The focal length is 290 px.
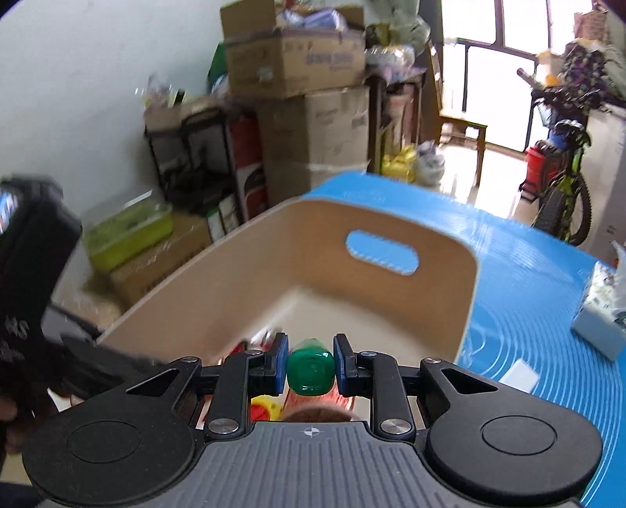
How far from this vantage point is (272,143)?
100.2 cm

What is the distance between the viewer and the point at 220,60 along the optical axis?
1001mm

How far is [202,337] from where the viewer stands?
0.837 feet

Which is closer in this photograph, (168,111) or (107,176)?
(168,111)

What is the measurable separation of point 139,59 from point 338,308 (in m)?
1.286

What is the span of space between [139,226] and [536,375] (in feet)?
3.346

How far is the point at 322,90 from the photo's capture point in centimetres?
83.9

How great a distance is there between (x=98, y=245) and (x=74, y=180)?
36.6cm

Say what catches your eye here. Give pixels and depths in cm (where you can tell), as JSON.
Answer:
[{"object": "small green bottle", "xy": [310, 371], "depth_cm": 11.2}, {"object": "cream bin", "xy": [465, 296]}]

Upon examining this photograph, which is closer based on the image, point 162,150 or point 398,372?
point 398,372

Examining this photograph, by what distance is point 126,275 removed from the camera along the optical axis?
30.96 inches

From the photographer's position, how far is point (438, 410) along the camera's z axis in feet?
0.225

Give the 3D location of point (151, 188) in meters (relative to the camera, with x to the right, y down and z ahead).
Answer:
(-0.559, -0.300, 0.873)

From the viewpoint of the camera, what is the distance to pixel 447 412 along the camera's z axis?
5.8 centimetres

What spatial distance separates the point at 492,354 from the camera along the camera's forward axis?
0.882ft

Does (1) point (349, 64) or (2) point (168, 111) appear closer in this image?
(2) point (168, 111)

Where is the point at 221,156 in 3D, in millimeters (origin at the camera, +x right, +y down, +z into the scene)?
(-358, -466, 1053)

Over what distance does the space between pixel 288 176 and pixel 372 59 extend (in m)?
0.640
